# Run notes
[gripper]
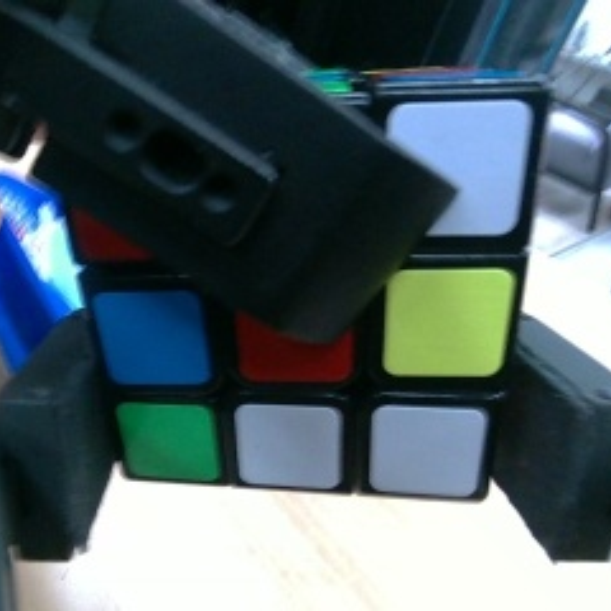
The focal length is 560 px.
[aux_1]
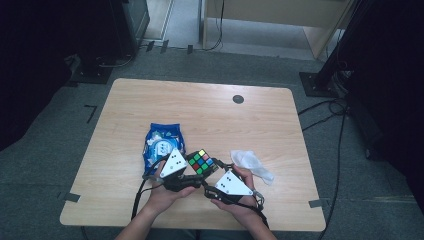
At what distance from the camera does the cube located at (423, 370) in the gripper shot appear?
3.0 in
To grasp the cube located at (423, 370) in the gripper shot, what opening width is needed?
0.7 in
